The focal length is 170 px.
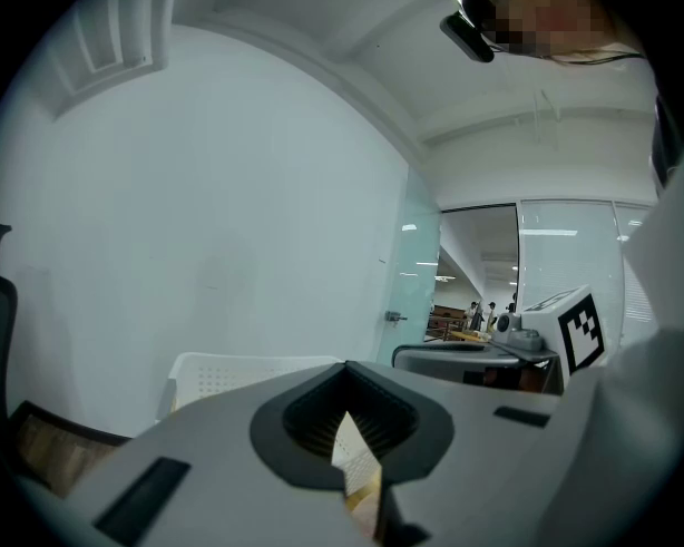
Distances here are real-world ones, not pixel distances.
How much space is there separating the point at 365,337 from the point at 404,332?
1.490ft

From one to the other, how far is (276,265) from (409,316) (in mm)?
1262

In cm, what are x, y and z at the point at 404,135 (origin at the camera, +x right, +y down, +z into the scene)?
(78.6, -176.4, 172.6)

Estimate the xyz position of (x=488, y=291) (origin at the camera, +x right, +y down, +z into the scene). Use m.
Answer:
(4.509, 0.518, 4.186)

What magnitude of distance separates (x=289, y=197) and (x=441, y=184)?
2083 mm

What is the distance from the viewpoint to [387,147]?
4.173 feet

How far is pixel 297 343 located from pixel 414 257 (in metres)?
1.25

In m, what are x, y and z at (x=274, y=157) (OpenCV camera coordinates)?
(-0.343, -0.593, 0.735)

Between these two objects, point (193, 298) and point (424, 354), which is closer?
point (424, 354)

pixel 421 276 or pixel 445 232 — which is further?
pixel 445 232

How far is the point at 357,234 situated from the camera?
111.3 centimetres

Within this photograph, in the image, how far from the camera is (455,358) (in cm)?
9.6

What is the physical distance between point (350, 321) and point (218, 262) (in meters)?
0.86

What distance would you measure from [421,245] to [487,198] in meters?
1.03

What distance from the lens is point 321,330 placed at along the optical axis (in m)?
0.99

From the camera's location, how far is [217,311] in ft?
2.10

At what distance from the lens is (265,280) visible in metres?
0.77

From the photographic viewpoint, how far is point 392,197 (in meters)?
1.34

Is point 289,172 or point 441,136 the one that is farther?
point 441,136

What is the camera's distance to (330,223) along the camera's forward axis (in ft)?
3.21

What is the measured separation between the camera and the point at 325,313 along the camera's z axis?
100.2cm

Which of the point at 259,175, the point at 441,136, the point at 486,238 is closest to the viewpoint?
the point at 259,175

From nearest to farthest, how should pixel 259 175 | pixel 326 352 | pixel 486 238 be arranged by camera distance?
pixel 259 175 → pixel 326 352 → pixel 486 238
